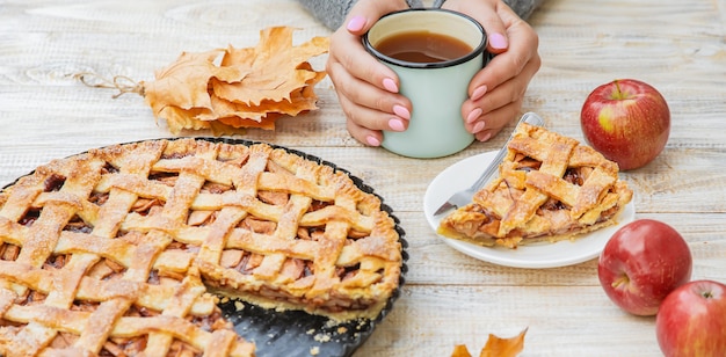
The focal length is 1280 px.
Prompt: If I drew a straight line from the light blue mug @ column 430, row 81 to the red apple @ column 644, row 266, how long would it be?
Response: 9.3 inches

Prompt: Looking at the red apple @ column 644, row 266, how wide is it?
Response: 2.7 inches

Prompt: What's your best estimate of how long the light blue mug is?
Response: 4.8 inches

Prompt: How far does the camera sit from the white plate?
Response: 38.3 inches

